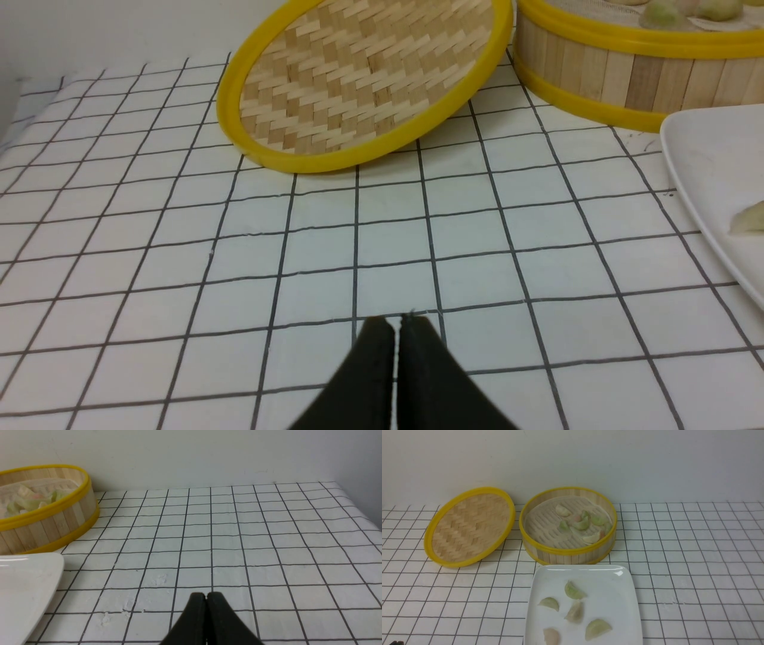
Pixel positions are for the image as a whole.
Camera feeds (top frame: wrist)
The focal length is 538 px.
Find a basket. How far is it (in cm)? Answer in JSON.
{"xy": [602, 78], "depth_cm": 38.7}
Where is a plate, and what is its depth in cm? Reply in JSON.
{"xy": [710, 161], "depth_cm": 35.5}
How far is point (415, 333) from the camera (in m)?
0.106
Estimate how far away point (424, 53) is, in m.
0.445
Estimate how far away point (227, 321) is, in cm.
30.7
